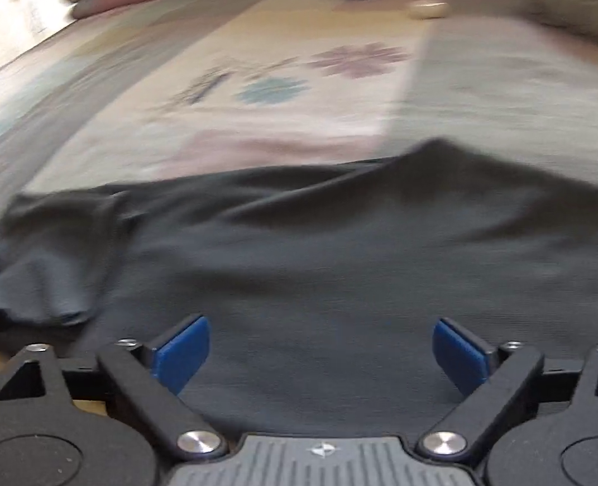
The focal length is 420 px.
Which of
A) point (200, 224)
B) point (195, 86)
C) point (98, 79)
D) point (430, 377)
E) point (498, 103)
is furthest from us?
point (98, 79)

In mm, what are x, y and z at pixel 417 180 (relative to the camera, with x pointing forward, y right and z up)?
(258, 76, 40)

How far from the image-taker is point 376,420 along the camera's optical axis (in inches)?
6.54

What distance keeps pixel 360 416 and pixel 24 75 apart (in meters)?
1.008

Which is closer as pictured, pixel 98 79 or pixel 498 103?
pixel 498 103

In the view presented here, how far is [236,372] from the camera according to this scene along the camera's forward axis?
0.194 m

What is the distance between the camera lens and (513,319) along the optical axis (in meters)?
0.186

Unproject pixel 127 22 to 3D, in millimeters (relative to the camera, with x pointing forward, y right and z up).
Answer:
(836, -419, 519)

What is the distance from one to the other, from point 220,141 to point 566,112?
1.042 feet

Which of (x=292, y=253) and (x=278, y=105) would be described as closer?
(x=292, y=253)

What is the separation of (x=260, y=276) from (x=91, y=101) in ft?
1.431

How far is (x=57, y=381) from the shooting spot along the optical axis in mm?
69

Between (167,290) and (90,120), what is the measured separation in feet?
1.108

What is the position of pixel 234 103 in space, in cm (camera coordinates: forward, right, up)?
(41.2, -6.8, 14.4)

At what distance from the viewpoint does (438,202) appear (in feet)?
0.811

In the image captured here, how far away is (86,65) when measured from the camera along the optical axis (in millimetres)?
653

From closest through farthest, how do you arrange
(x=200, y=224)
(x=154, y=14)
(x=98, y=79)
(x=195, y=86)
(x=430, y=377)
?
(x=430, y=377), (x=200, y=224), (x=195, y=86), (x=98, y=79), (x=154, y=14)

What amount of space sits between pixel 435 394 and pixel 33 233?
318 mm

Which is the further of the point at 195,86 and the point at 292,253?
the point at 195,86

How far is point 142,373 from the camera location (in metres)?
0.078

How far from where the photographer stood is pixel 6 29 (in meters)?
1.348

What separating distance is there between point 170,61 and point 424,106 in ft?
1.271

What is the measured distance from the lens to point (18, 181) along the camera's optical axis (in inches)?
15.50
